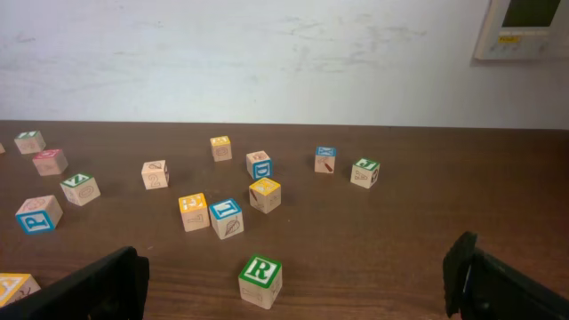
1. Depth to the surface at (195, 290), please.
~0.277 m.
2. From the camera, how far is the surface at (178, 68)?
~0.577 m.
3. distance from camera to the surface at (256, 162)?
~0.430 m.
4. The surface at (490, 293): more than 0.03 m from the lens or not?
Yes.
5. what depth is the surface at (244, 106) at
~0.610 m.
